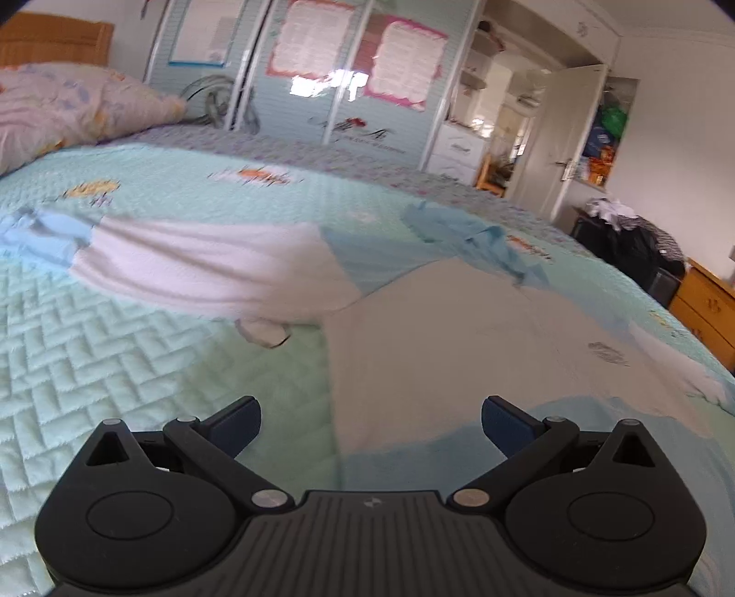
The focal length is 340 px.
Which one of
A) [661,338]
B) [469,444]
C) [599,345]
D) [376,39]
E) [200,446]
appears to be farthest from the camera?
[376,39]

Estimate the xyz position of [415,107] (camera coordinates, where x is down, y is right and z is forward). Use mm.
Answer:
(-1441, 297, 2013)

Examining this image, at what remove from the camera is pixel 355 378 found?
0.636 ft

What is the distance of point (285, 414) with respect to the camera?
165mm

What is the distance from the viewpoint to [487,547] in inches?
1.78

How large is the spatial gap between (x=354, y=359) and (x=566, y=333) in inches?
10.18

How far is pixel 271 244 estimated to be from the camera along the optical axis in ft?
1.060

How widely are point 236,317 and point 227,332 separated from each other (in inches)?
0.67

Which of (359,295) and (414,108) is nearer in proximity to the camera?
(359,295)

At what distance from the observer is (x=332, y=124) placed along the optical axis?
6.616 ft

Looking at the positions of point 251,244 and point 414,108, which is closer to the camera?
point 251,244

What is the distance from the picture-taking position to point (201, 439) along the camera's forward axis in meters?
0.081

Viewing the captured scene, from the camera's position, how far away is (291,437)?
15.5cm

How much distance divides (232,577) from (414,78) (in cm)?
250.7

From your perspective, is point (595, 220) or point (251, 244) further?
point (595, 220)

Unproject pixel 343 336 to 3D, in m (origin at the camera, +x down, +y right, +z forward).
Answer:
(0.012, -0.019, 0.225)

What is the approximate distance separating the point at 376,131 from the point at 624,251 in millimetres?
1749

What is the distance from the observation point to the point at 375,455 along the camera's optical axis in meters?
0.151

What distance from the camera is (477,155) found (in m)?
2.251

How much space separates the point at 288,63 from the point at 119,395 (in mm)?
2373

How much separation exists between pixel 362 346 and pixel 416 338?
4.7cm

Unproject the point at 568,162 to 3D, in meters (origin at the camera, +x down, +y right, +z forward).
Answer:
(-1.255, 1.572, 2.221)

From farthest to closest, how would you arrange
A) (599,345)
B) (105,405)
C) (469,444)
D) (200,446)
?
1. (599,345)
2. (469,444)
3. (105,405)
4. (200,446)
